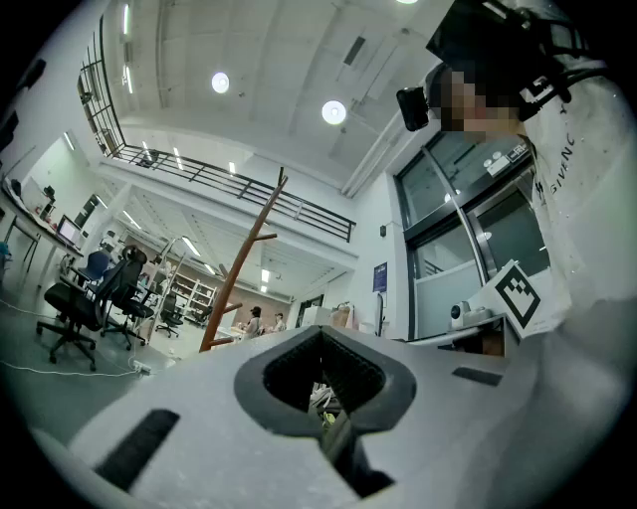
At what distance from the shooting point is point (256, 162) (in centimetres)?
350.8

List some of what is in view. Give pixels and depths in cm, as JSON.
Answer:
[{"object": "rack", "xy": [234, 271], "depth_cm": 47.6}]

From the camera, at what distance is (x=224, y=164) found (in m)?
3.135

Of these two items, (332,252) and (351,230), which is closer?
(332,252)

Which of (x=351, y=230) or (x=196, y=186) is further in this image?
(x=351, y=230)

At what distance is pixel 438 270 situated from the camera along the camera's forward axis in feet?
5.745

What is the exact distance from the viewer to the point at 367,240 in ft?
9.525

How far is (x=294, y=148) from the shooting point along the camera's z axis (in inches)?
138.38

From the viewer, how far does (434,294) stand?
1635 millimetres

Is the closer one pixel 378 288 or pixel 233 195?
pixel 378 288

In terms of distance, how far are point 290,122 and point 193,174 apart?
8.577ft

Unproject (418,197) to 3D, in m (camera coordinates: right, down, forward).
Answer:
(1.924, -1.097, 2.506)

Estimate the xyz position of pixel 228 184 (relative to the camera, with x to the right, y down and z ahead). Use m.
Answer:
(-2.007, -1.540, 2.862)

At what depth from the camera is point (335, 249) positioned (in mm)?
3031

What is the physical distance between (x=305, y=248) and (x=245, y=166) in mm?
2741

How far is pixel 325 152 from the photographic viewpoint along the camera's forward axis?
3536 millimetres

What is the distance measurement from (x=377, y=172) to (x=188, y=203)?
4200mm

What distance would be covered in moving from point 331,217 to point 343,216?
14.01 inches
